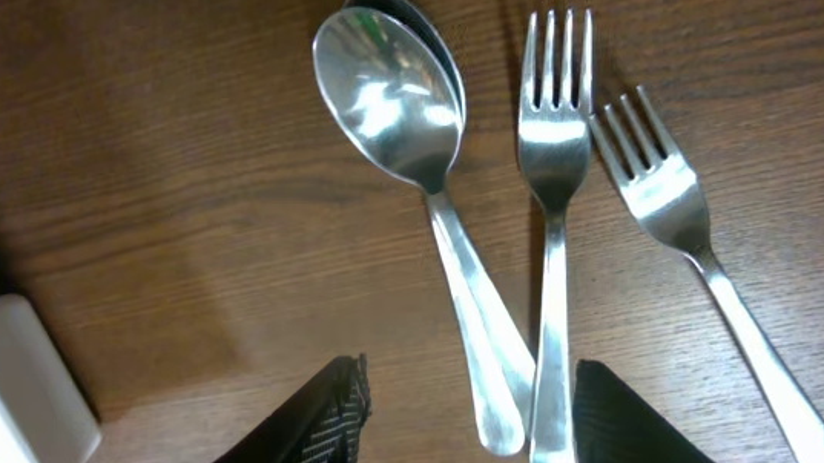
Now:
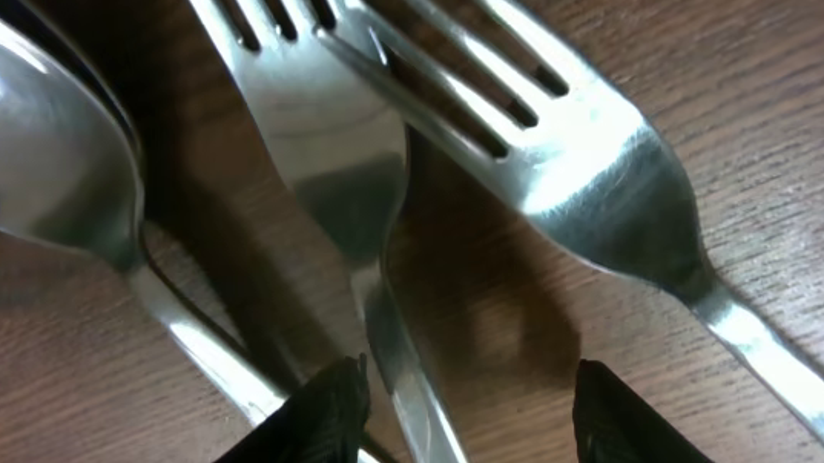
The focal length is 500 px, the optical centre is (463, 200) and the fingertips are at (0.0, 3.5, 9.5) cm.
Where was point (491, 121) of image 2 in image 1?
[635, 165]
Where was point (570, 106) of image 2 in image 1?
[667, 165]
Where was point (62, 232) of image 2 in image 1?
[414, 169]
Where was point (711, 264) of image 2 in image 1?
[712, 251]
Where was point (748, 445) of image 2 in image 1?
[707, 354]
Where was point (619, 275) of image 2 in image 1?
[668, 247]
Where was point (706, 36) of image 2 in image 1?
[729, 147]
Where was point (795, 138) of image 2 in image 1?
[757, 200]
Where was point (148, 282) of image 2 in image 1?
[440, 200]
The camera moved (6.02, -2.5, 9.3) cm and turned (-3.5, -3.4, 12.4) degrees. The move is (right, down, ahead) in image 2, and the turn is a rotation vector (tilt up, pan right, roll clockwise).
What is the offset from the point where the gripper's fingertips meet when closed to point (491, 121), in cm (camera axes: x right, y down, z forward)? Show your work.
In image 1: (635, 165)
Lens distortion: small
Corrected for the turn = (635, 165) rotated by (3.5, 3.4, -12.4) degrees = (655, 93)
Shift in x = 655 - 491 = 164 px
Pixels from centre = 655 - 463 = 192 px
Depth = (focal length × move right - pixels from centre × move ahead) / shift = (500 × 6.02 - 192 × 9.3) / 164 = (3010 - 1785.6) / 164 = 1224.4 / 164 = 7.5 cm
Right of the camera = (x - centre x) × depth / focal length = (491 - 463) × 7.5 / 500 = 0.4 cm
Down from the camera = (y - centre y) × depth / focal length = (121 - 200) × 7.5 / 500 = -1.2 cm
Offset = (right, down, depth) - fingertips = (0.4, -1.2, 7.5) - (0.0, 3.5, 9.5) = (0.4, -4.7, -2.0) cm
Between the fingers? no
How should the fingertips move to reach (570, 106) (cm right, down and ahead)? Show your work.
In image 1: (667, 165)
Lens distortion: small
Corrected for the turn = (667, 165) rotated by (3.5, 3.4, -12.4) degrees = (688, 85)
Shift in x = 688 - 570 = 118 px
Pixels from centre = 688 - 463 = 225 px
Depth = (focal length × move right - pixels from centre × move ahead) / shift = (500 × 6.02 - 225 × 9.3) / 118 = (3010 - 2092.5) / 118 = 917.5 / 118 = 7.8 cm
Right of the camera = (x - centre x) × depth / focal length = (570 - 463) × 7.8 / 500 = 1.7 cm
Down from the camera = (y - centre y) × depth / focal length = (106 - 200) × 7.8 / 500 = -1.5 cm
Offset = (right, down, depth) - fingertips = (1.7, -1.5, 7.8) - (0.0, 3.5, 9.5) = (1.7, -5.0, -1.7) cm
Between the fingers? no
